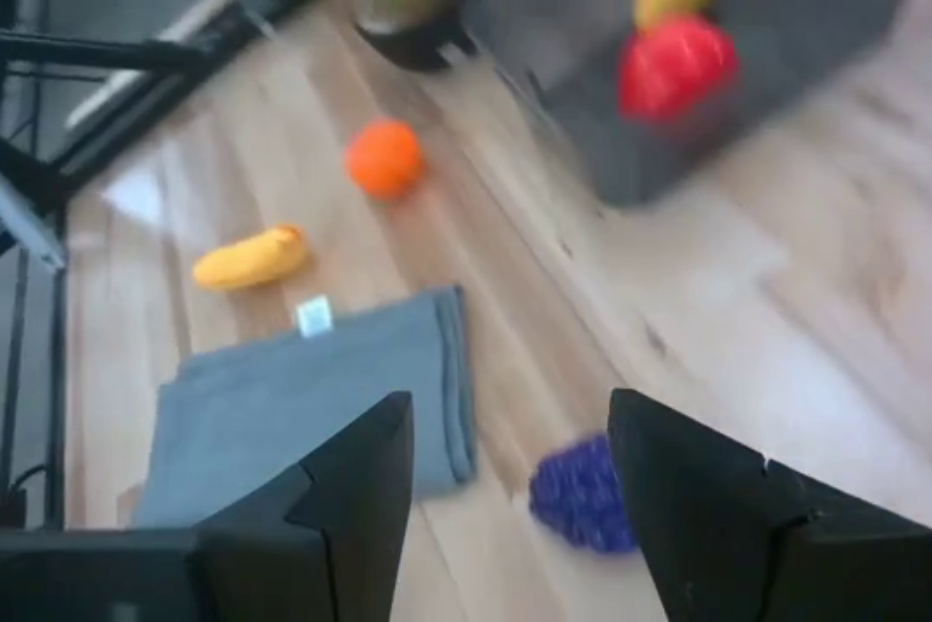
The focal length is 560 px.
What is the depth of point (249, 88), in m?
0.55
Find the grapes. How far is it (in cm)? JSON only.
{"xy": [587, 493], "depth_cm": 22.0}
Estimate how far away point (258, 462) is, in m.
0.34
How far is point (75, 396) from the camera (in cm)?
47.2
